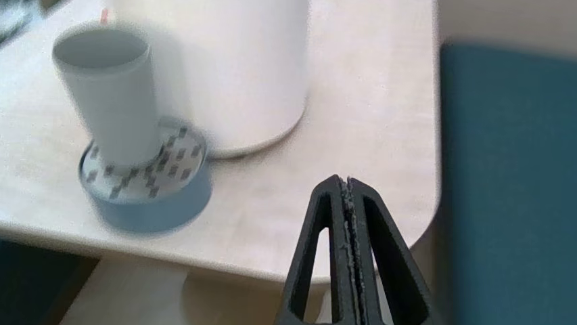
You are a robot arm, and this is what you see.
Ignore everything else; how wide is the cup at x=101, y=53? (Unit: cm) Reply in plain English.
The physical width of the cup at x=101, y=53 comes out to 6.7 centimetres.
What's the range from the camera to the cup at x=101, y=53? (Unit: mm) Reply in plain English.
From the lens, the cup at x=101, y=53 is about 383 millimetres away.
